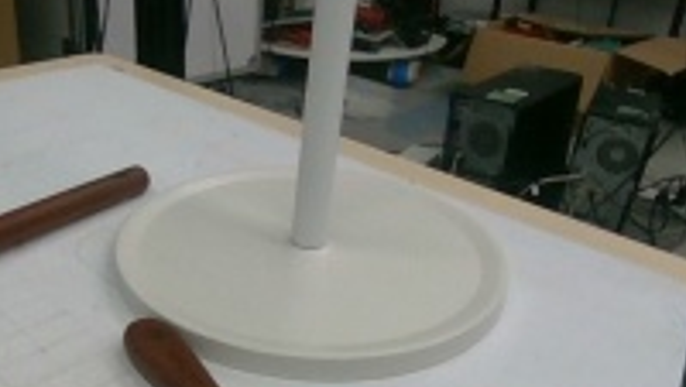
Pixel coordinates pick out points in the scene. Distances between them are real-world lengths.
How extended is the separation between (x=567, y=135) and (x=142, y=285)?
1.686 metres

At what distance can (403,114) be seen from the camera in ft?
8.826

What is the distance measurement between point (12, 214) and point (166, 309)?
0.122 metres

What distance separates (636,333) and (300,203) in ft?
0.572

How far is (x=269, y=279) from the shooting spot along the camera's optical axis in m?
0.366

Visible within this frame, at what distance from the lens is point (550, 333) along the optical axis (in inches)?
14.36

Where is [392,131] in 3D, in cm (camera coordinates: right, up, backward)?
(15.5, 20.1, -253.8)

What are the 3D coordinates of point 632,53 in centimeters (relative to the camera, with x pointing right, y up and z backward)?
(87.5, 42.5, -244.6)

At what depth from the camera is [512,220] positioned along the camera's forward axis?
1.576 ft

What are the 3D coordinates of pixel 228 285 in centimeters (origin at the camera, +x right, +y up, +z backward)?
(-5.6, -4.5, -35.8)

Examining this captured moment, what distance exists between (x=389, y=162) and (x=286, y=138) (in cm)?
8.3

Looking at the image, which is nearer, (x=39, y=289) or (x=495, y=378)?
(x=495, y=378)

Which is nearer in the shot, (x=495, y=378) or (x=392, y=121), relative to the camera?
(x=495, y=378)

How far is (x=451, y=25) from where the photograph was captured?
3350 mm

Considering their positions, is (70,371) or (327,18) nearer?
(70,371)

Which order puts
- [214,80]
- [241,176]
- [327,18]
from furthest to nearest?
[214,80] > [241,176] > [327,18]

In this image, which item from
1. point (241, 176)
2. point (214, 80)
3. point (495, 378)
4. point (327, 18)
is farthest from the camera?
point (214, 80)

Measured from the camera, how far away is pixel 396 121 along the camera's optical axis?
8.645 feet

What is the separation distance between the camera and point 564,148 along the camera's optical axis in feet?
6.273

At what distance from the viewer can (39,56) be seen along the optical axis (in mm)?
2344

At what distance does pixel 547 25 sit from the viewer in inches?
109.52

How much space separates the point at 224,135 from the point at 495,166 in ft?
4.034

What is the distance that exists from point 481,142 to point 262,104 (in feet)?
3.696
